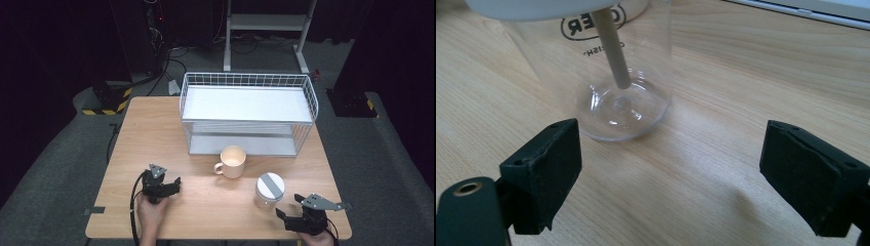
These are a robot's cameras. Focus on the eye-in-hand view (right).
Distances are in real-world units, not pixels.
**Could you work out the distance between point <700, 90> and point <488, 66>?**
19.5 cm

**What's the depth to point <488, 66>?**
20.5 cm

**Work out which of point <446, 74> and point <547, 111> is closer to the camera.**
Point <547, 111>

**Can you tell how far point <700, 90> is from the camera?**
15.9 cm

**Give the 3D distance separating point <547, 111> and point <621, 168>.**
7.6 cm

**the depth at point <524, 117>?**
16.2 cm

